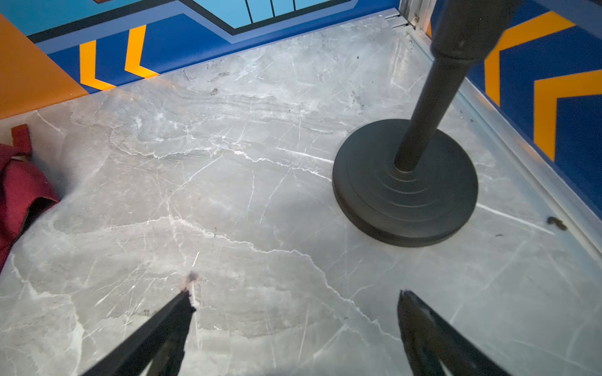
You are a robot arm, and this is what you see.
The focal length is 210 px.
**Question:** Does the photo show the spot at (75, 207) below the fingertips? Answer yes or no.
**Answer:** No.

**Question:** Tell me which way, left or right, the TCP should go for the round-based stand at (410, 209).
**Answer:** Going by the photo, right.

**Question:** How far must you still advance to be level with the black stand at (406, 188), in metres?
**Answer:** About 0.086 m.

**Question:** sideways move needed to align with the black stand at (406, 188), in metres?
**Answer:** Maybe 0.087 m to the right.

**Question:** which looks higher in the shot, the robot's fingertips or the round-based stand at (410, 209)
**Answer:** In the shot, the round-based stand at (410, 209) appears higher than the robot's fingertips.

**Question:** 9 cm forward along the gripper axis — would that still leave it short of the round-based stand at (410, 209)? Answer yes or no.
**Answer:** No.

